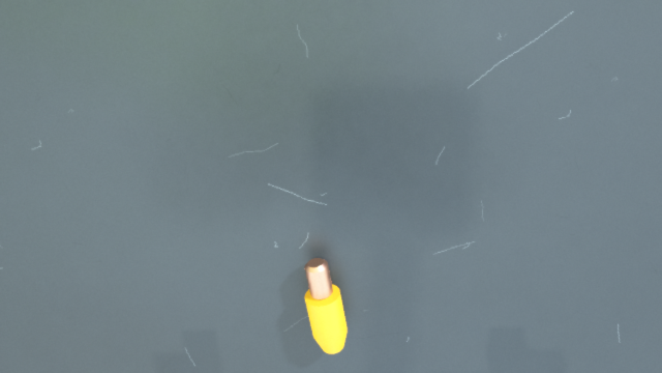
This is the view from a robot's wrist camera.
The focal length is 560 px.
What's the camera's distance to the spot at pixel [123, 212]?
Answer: 19.3 centimeters.
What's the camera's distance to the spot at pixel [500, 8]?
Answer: 16.4 centimeters.
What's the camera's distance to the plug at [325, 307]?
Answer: 19.7 centimeters.
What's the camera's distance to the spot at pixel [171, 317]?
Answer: 21.4 centimeters.
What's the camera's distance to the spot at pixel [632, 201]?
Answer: 19.4 centimeters.
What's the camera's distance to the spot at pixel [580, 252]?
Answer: 20.4 centimeters.
